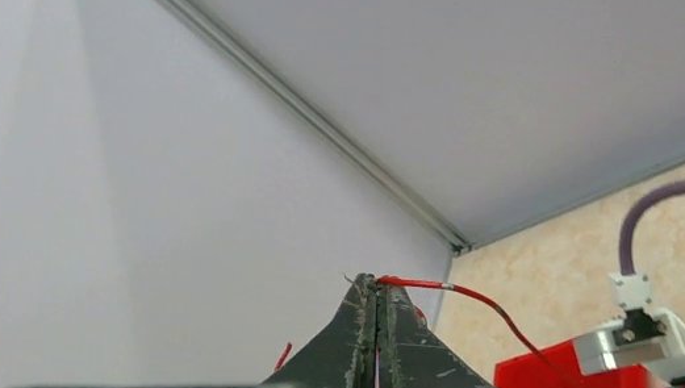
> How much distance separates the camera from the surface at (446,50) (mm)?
890mm.
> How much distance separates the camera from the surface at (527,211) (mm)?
1062mm.
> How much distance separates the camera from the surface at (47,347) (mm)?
687mm.
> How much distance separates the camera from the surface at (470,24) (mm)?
845mm.
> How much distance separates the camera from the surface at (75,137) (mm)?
810mm.
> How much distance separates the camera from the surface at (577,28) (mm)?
791mm.
